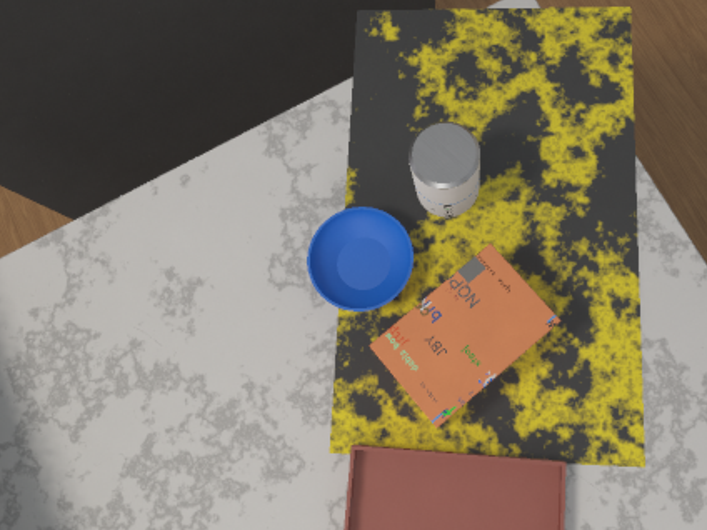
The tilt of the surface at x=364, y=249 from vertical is 90°.
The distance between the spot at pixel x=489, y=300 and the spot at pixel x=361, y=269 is 16.6 cm.
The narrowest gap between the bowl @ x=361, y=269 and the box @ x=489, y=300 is 2.8 cm.
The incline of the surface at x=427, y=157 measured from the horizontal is 0°.
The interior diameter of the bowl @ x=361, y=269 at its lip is 11.5 cm.
